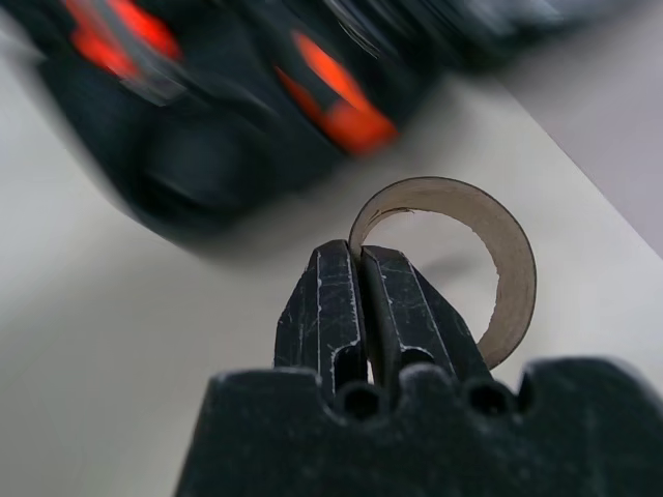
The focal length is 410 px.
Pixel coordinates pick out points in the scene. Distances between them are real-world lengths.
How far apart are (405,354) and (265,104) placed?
0.426 feet

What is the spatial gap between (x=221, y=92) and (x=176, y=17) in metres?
0.042

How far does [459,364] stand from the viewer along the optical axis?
0.209 ft

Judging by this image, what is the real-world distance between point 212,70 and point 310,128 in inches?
1.91

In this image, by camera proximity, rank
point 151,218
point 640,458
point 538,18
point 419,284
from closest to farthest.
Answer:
point 640,458, point 419,284, point 151,218, point 538,18

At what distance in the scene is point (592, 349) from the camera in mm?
157

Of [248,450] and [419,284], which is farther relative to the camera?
[419,284]

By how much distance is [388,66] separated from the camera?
17.2 cm

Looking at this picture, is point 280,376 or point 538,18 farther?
point 538,18

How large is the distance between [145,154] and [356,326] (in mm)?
122

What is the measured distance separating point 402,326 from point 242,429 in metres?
0.029

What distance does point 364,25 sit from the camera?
0.564 feet

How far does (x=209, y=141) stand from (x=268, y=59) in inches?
1.66

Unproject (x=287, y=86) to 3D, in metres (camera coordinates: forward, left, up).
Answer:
(0.162, 0.015, 0.064)

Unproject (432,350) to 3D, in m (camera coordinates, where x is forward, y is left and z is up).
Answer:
(0.064, -0.017, -0.016)

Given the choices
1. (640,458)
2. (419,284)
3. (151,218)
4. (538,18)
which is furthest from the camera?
(538,18)

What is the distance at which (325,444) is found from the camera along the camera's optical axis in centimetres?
5.1

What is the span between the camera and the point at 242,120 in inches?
6.38

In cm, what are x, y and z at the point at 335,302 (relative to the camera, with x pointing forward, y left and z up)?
(7.3, -0.2, -1.0)

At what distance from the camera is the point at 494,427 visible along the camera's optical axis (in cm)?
5.3

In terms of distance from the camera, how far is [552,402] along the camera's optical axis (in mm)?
56

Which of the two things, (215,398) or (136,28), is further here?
(136,28)

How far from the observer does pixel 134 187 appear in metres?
0.145
